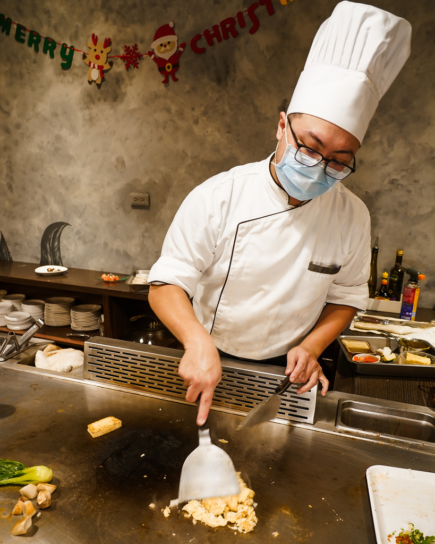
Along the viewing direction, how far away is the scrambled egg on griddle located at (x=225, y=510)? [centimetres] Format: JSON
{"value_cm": 96.4}

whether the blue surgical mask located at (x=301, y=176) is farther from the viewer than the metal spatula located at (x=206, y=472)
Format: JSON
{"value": true}

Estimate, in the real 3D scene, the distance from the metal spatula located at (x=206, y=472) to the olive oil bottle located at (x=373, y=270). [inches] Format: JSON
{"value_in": 62.6}

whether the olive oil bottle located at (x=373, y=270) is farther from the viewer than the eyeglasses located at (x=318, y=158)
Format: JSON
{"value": true}

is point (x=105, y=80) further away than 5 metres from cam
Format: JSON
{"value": false}

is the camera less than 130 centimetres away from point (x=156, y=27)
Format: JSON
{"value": false}

